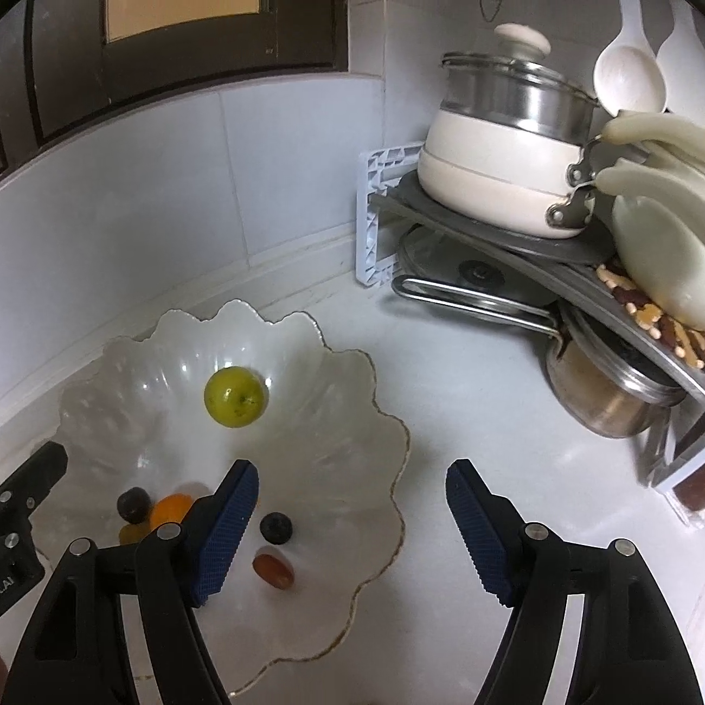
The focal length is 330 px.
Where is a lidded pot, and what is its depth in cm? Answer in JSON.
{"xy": [510, 141], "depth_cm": 18.2}
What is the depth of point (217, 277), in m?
0.326
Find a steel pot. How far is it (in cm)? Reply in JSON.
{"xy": [612, 391], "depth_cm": 21.8}
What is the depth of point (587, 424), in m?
0.259
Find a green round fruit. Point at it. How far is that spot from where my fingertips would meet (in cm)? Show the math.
Where the fingertips would meet: pixel (354, 464), depth ≈ 12.9 cm
Green round fruit: pixel (236, 404), depth ≈ 23.8 cm
Ahead = object depth − fingertip depth = 23.8 − 12.9 = 10.9 cm
Right of the fingertips ≈ -8.7 cm
Down from the fingertips ≈ -1.3 cm
Distance = √(ahead² + right² + down²) = √(10.9² + (-8.7)² + (-1.3)²) = 14.0 cm
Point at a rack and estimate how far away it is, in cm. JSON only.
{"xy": [566, 282], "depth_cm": 19.9}
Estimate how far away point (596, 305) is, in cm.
18.6
